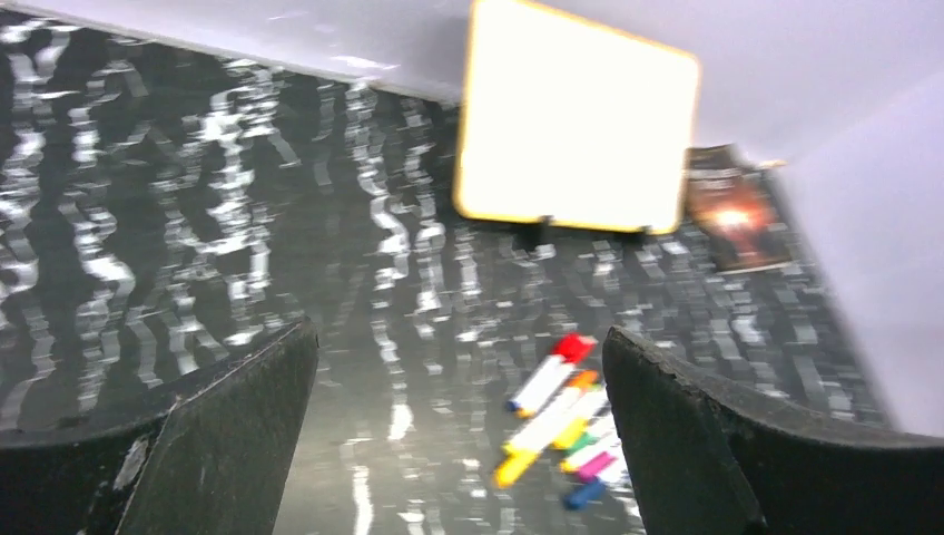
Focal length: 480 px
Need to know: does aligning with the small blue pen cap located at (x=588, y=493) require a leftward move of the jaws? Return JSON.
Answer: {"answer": false}
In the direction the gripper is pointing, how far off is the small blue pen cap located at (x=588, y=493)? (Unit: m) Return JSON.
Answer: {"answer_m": 0.038}
